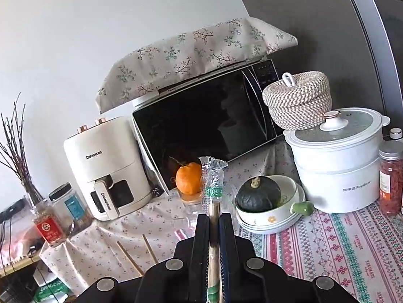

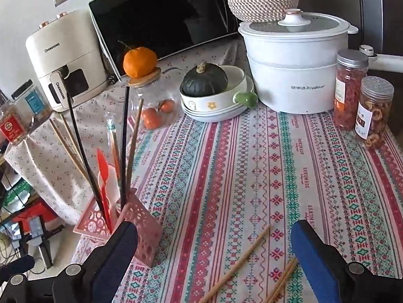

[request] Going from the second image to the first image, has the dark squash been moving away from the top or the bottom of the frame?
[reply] the top
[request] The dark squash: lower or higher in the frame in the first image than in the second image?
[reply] lower
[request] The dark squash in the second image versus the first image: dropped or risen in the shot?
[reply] risen
